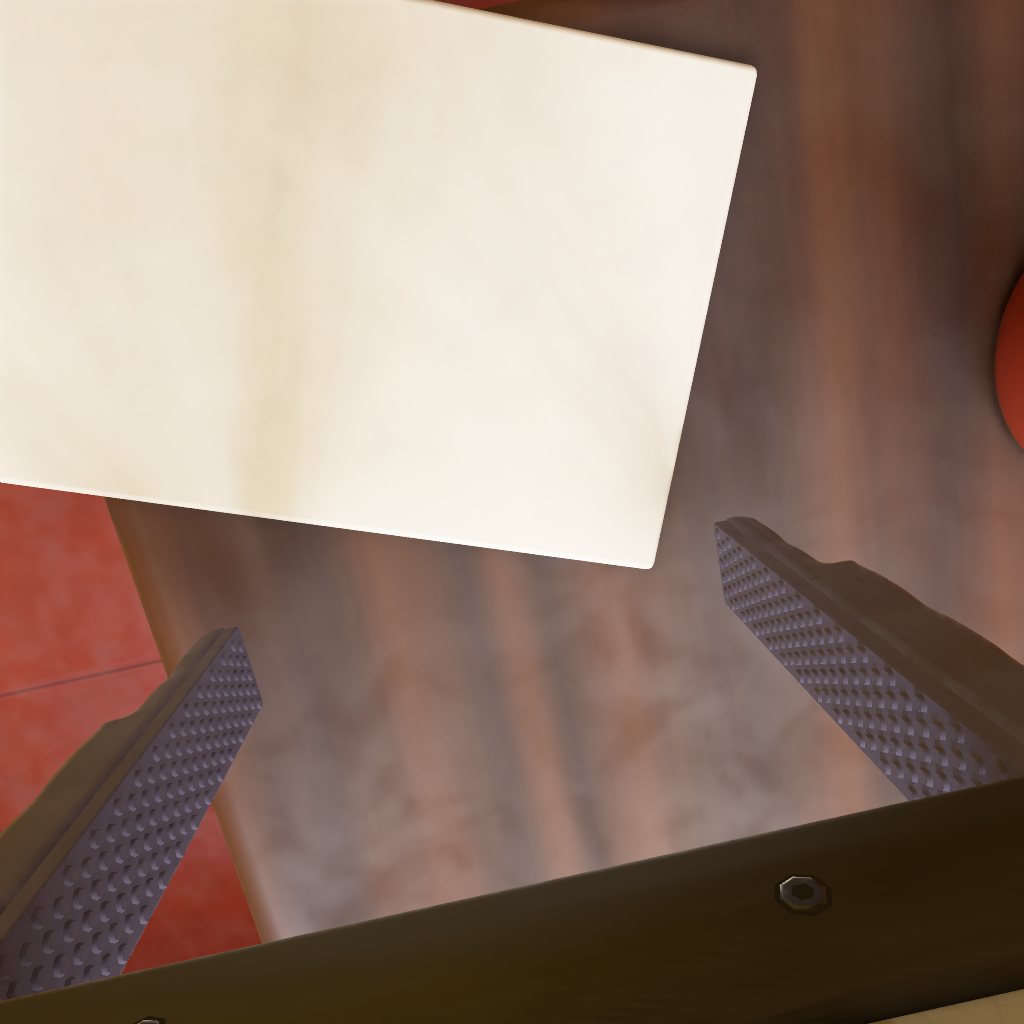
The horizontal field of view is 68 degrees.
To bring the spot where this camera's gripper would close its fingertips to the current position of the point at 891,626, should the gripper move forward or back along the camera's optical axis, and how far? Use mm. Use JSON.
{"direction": "back", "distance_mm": 78}

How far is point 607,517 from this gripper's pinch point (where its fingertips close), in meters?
0.048

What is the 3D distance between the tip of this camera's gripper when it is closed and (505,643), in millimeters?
34

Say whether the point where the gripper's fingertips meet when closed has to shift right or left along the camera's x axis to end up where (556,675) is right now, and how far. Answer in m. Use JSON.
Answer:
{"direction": "right", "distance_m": 0.021}

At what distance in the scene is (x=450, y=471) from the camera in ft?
0.717

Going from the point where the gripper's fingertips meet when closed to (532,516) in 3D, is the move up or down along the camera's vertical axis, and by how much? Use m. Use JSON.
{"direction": "up", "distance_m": 0.026}

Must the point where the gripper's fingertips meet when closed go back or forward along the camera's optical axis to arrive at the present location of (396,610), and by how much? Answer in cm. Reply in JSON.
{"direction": "forward", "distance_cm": 2.7}

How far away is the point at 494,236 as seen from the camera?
204mm

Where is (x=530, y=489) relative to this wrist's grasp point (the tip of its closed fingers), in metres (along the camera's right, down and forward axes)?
(0.012, -0.034, 0.015)

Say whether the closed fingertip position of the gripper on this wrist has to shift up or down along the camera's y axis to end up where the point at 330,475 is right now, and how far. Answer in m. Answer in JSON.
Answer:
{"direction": "up", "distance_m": 0.038}

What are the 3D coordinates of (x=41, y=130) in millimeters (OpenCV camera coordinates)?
(-118, -96, 191)

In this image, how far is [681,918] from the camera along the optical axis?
0.066 metres

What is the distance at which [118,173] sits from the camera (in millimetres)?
194

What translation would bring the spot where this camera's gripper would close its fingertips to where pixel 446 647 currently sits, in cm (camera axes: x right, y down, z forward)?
(-1.3, 1.4, 3.0)

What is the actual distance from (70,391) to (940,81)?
250mm

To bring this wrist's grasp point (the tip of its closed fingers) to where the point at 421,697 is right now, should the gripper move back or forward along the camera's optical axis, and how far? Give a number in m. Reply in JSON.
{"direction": "forward", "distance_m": 0.034}

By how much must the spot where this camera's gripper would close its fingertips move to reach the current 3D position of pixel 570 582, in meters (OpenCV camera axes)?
(0.025, -0.006, 0.028)

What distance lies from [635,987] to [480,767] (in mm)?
194

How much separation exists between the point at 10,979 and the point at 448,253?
174mm

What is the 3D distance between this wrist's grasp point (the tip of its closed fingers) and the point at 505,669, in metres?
0.040
